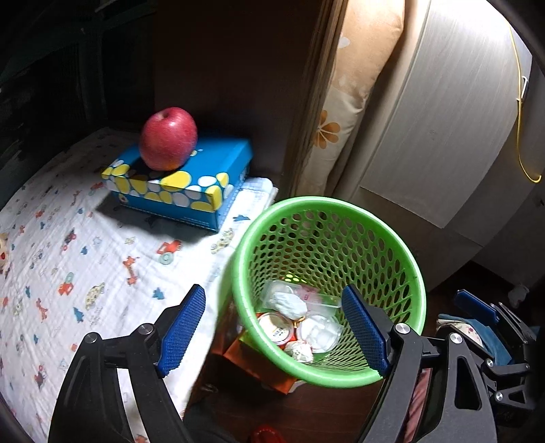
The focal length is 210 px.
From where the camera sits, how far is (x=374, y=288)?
342 mm

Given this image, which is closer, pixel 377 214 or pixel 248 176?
pixel 248 176

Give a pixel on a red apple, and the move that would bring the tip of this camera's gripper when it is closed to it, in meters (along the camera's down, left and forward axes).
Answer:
(168, 137), offset (-0.152, 0.129, 0.090)

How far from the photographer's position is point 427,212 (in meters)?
0.55

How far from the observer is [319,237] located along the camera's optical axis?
36.9cm

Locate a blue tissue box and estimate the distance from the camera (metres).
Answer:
[190, 184], 0.249 metres

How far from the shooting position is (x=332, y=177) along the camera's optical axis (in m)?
0.88

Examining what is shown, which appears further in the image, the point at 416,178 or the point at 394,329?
the point at 416,178

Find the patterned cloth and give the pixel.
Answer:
[85, 258]

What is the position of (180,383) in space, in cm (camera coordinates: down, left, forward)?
(16.9, 10.2, 17.2)

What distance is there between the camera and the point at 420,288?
24.2cm

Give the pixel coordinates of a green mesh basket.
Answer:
(326, 204)

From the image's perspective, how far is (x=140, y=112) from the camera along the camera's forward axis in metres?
0.49

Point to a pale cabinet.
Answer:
(443, 136)

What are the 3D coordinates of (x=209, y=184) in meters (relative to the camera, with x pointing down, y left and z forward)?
(-0.059, 0.078, 0.251)

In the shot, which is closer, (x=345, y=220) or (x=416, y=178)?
(x=345, y=220)

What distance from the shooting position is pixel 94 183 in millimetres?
353

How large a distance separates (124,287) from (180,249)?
0.10 meters

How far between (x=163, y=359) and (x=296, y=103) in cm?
33.8

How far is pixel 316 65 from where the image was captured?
23.4 centimetres

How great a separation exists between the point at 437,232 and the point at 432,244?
0.07 meters

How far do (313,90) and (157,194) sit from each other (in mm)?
284

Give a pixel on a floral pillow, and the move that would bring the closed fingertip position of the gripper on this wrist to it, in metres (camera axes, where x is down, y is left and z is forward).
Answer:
[341, 112], offset (-0.383, -0.202, 0.386)
